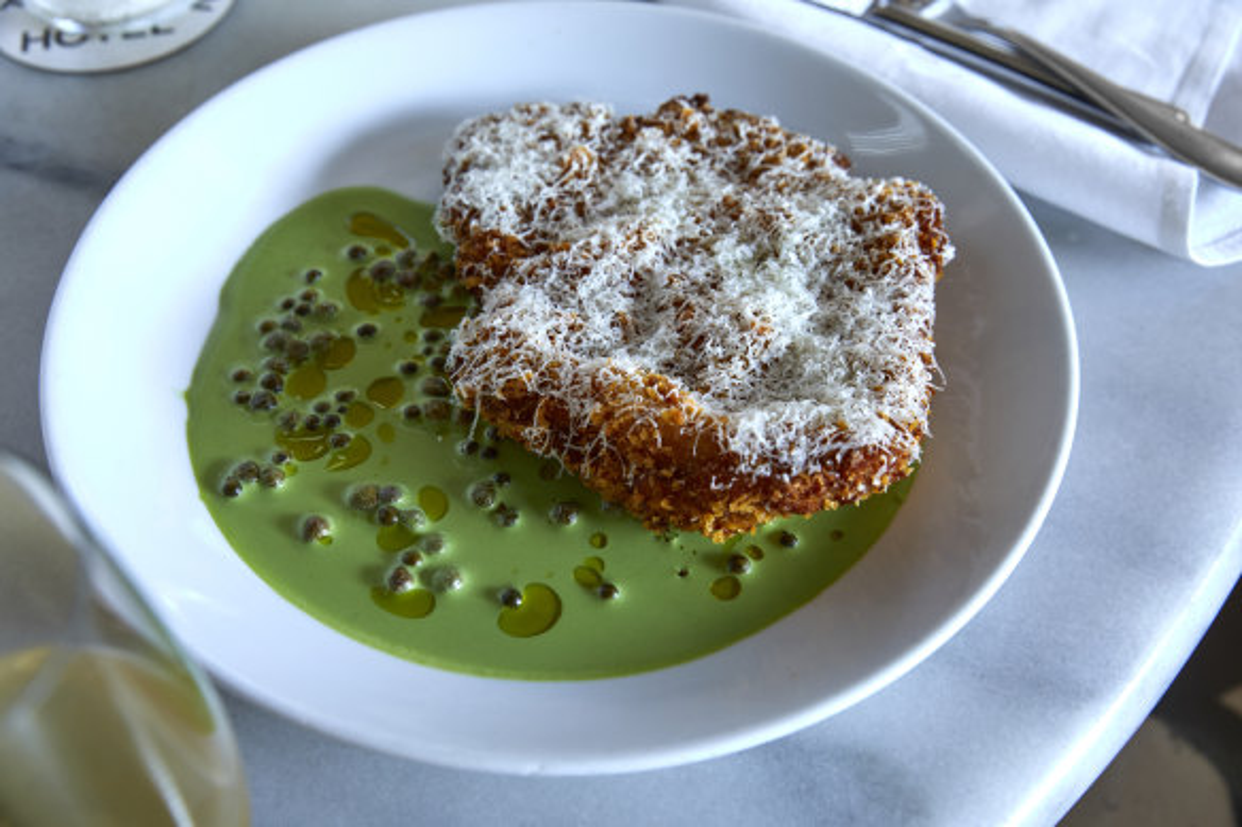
The breaded cutlet seen at 692,309 is roughly 14.0 cm across.
The pool of green sauce seen at 449,481 and the breaded cutlet seen at 692,309 are 7.9 cm apart.
From the viewpoint of this photo, the breaded cutlet seen at 692,309 is 42.4 cm away.
